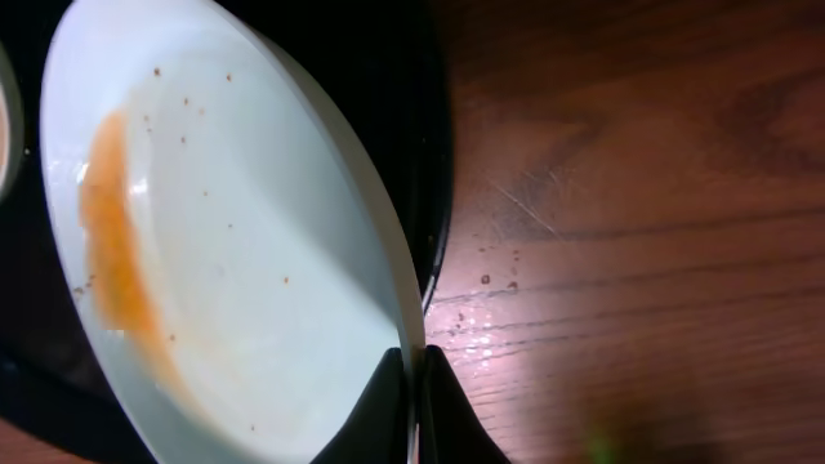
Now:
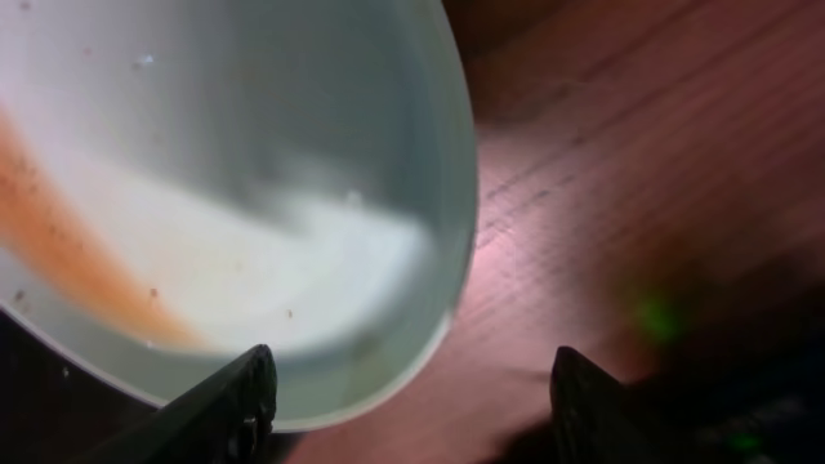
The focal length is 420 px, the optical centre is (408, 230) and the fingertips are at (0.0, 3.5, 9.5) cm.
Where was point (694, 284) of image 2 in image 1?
[640, 441]
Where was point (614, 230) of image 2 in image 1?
[601, 380]
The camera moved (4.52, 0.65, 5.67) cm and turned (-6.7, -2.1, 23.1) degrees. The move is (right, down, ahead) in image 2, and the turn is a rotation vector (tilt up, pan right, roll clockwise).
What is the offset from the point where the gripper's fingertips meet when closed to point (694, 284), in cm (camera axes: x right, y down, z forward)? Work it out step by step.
Same point in image 1: (640, 441)
Lens distortion: small, but the point shifts too little to triangulate reliably
Depth ≈ 15.4 cm
Right of the camera = (x − centre x) × depth ÷ focal length = (694 − 408) × 15.4 ÷ 420 = 10.5 cm
Down from the camera = (y − centre y) × depth ÷ focal length = (284 − 230) × 15.4 ÷ 420 = 2.0 cm
From the fingertips = (right, down, depth) − fingertips = (10.5, 2.0, 15.4) − (0.0, 3.5, 9.5) = (10.5, -1.5, 5.9) cm
Between the fingers? no
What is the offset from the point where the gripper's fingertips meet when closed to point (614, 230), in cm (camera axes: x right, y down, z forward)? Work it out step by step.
Same point in image 1: (601, 380)
Lens distortion: small, but the point shifts too little to triangulate reliably
Depth ≈ 14.6 cm
Right of the camera = (x − centre x) × depth ÷ focal length = (614 − 408) × 14.6 ÷ 420 = 7.2 cm
Down from the camera = (y − centre y) × depth ÷ focal length = (230 − 230) × 14.6 ÷ 420 = 0.0 cm
From the fingertips = (right, down, depth) − fingertips = (7.2, 0.0, 14.6) − (0.0, 3.5, 9.5) = (7.2, -3.5, 5.1) cm
Between the fingers? no
